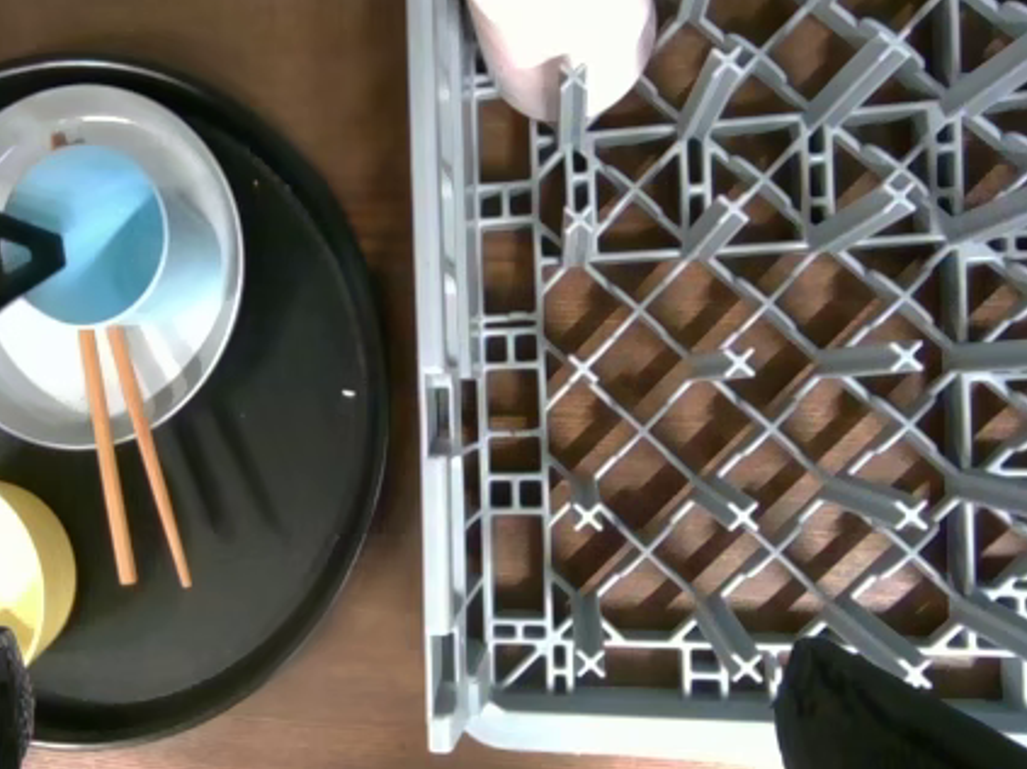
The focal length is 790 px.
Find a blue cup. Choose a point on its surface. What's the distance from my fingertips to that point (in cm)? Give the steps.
Where the fingertips would meet: at (396, 675), depth ≈ 9.5 cm
Blue cup: at (144, 253), depth ≈ 32.8 cm
Ahead = object depth - fingertip depth = 32.8 - 9.5 = 23.3 cm
Right of the fingertips ≈ -10.6 cm
Down from the fingertips ≈ -9.0 cm
Straight-line distance = sqrt(ahead^2 + right^2 + down^2) = sqrt(23.3^2 + (-10.6)^2 + (-9.0)^2) = 27.1 cm
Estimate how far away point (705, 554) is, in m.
0.355
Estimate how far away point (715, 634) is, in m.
0.328
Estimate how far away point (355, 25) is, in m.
0.399
